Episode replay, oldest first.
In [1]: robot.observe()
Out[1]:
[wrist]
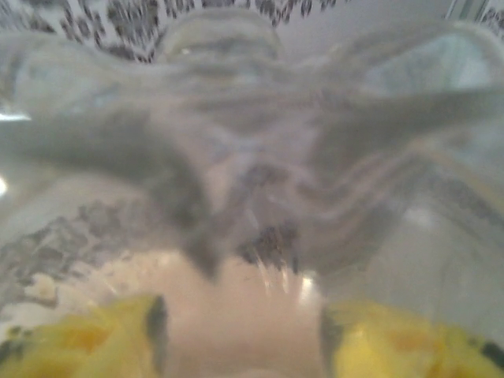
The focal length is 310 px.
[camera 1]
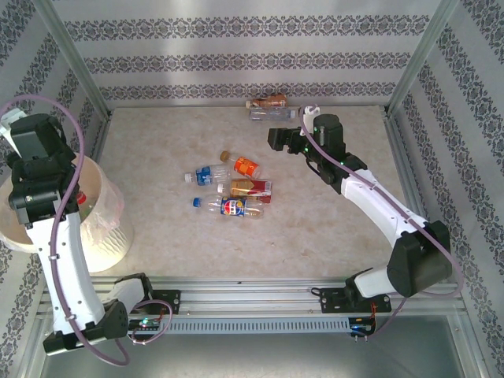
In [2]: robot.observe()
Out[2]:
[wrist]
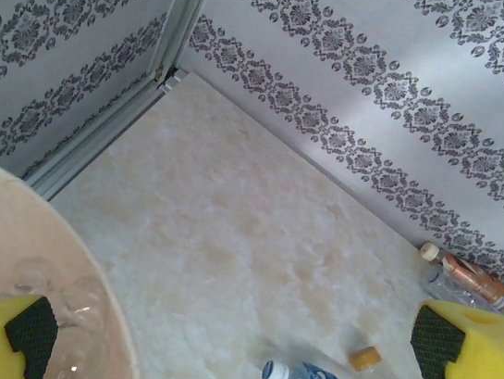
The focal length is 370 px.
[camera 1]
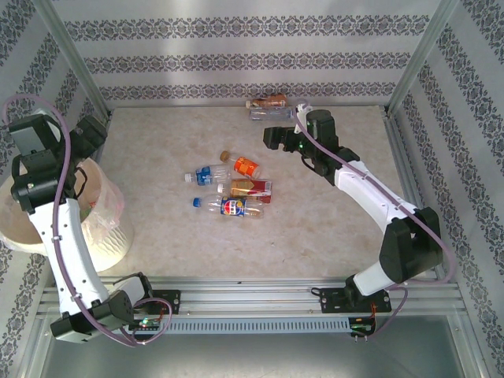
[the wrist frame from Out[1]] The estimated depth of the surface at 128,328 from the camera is 69 millimetres.
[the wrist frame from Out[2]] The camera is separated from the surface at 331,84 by 581 millimetres.
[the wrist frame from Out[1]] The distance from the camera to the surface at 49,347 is 60 millimetres.
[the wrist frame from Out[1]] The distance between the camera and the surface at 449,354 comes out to 62 millimetres.
